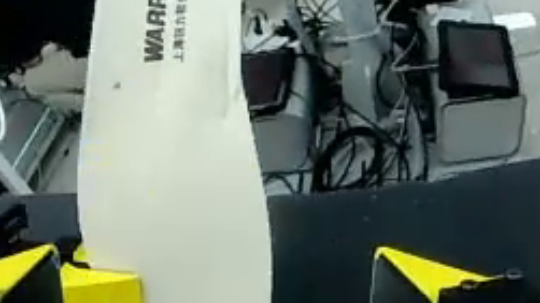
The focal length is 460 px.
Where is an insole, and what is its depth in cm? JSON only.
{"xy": [168, 181], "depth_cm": 19.4}
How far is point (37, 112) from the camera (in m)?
1.90
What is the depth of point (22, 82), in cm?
189.6
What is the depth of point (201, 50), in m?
0.20
